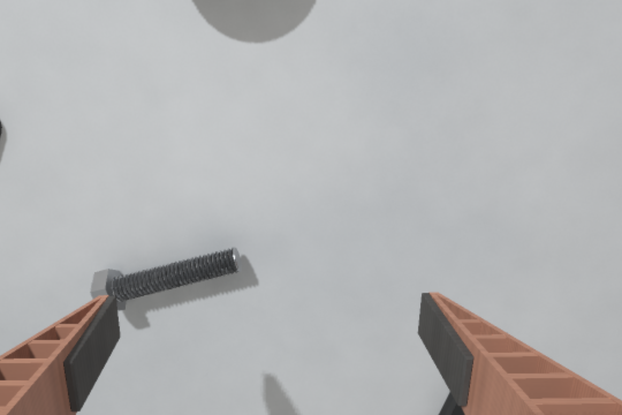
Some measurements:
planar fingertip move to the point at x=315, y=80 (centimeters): 2.0 right; 6.6 up
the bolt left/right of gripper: left
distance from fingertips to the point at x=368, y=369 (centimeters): 11.7
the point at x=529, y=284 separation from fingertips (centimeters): 14.6
